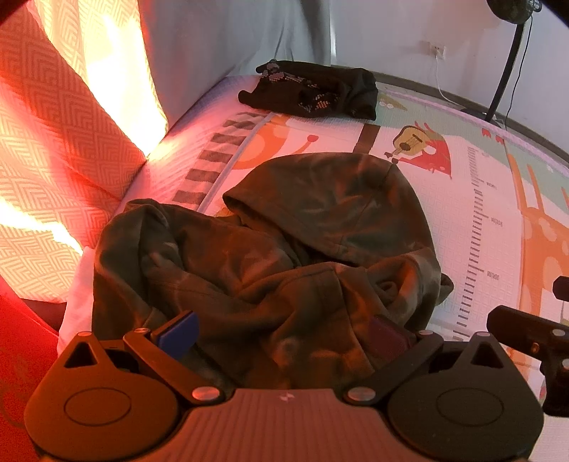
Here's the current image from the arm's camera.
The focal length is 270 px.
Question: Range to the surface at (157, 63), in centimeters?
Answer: I'd estimate 41.1 centimeters.

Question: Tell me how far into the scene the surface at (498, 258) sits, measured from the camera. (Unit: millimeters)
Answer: Approximately 344 millimeters.

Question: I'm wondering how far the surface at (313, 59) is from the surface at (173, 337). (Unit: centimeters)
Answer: I get 136.2 centimeters.

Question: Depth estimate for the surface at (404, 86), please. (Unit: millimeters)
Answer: It's 1215 millimeters away.

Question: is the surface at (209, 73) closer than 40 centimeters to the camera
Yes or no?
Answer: no

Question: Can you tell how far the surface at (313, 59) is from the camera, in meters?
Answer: Looks like 1.040 meters.

